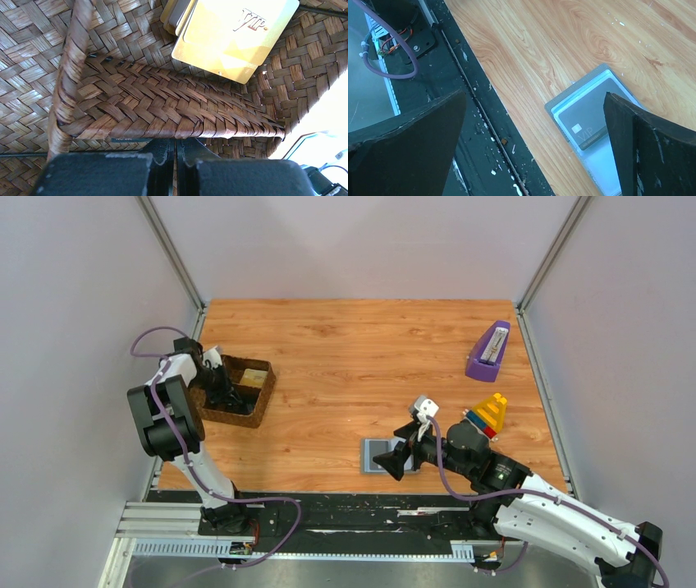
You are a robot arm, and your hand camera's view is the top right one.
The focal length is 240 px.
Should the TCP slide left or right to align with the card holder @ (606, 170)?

Right.

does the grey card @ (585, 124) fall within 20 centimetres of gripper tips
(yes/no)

Yes.

